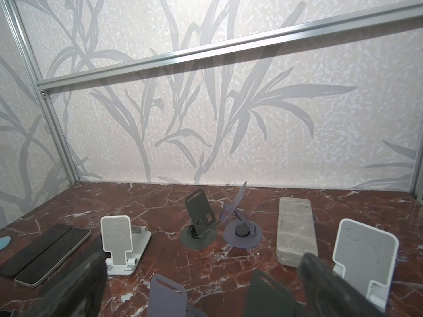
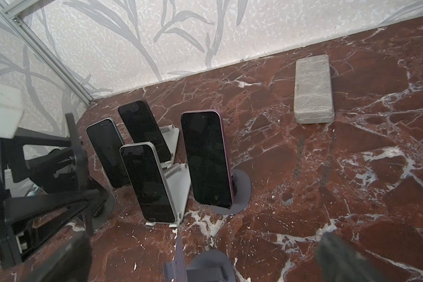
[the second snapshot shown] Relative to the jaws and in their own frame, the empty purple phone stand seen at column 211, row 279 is 1.1 centimeters to the right, 24.2 centimeters down and 12.1 centimeters forward.
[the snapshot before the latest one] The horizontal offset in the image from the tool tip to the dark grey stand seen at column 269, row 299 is 8.4 centimeters to the right.
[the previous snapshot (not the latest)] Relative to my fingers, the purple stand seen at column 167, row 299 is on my left.
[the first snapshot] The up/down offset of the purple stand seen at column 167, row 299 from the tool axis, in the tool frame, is 17.1 centimeters down.
